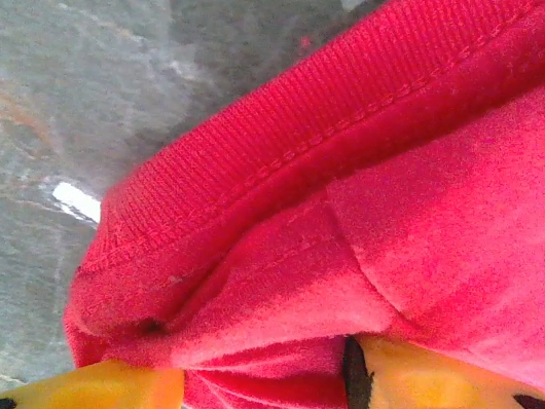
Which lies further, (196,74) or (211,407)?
(211,407)

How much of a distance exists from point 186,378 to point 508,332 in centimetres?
7.0

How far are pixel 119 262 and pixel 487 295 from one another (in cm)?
7.1

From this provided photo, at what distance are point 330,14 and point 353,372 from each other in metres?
0.069

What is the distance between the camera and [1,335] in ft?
0.300

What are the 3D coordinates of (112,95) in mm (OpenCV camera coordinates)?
(-29, -20, 71)

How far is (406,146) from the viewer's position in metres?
0.074

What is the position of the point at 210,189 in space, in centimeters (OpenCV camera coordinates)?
(-1.1, -0.3, 7.3)

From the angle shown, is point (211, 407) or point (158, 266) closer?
point (158, 266)

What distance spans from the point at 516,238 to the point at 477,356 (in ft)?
0.100

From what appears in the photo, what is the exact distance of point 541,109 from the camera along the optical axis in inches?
2.63

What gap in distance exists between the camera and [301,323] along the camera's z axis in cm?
7.5

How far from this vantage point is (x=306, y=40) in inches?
2.71

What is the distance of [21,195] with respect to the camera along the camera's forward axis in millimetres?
78

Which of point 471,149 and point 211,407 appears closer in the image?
point 471,149

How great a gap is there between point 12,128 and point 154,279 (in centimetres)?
3.8

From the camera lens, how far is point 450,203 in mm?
68

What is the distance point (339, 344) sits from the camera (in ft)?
0.294

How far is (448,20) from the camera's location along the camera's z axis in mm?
68

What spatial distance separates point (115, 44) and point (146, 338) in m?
0.055

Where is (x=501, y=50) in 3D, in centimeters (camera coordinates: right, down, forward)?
(3.9, -2.6, 7.0)
